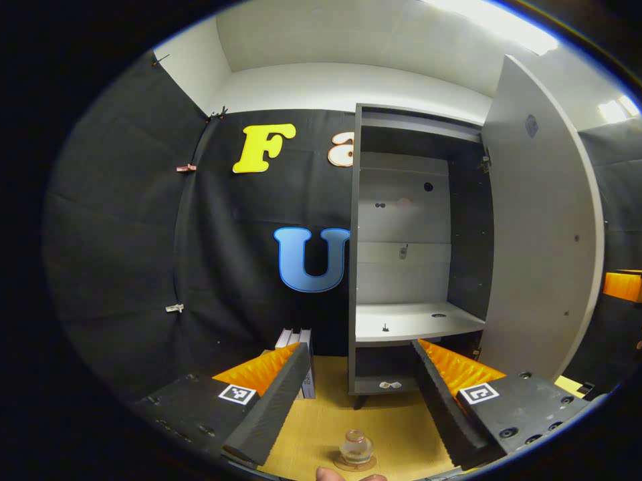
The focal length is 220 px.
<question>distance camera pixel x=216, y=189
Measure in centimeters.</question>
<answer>87.2</answer>
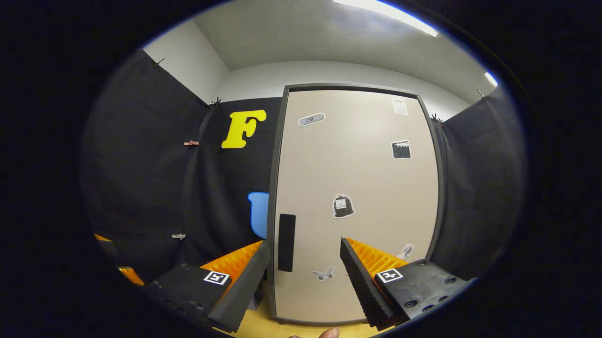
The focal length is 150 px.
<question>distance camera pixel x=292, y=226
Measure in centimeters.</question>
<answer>27.1</answer>
